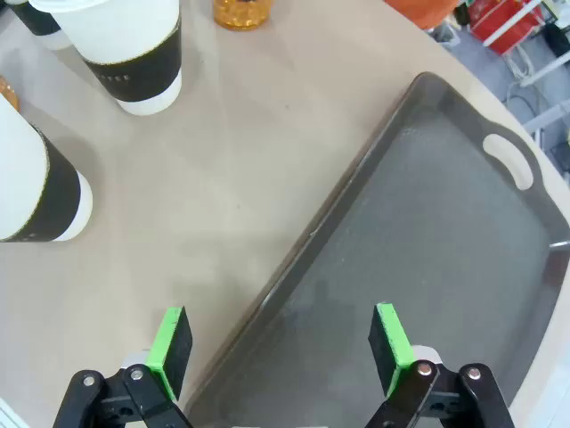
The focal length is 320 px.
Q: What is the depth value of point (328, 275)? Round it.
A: 26 cm
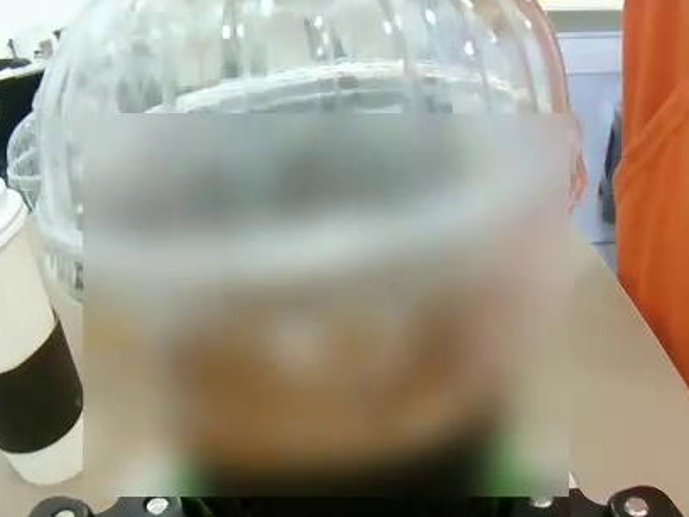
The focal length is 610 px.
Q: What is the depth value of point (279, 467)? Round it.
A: 10 cm
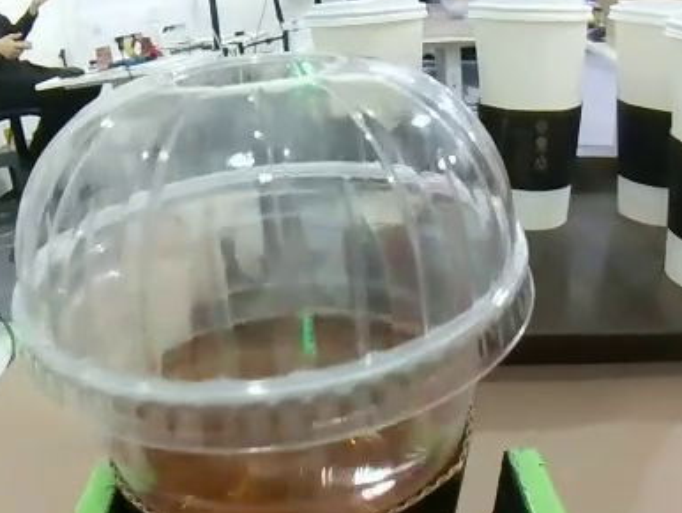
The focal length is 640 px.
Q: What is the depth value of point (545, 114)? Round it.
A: 42 cm
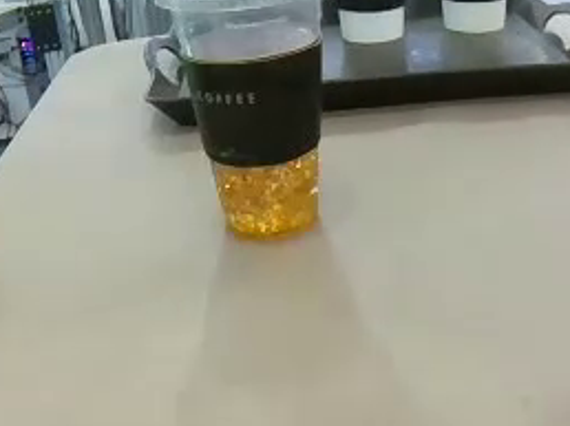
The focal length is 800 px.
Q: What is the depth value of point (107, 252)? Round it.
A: 46 cm
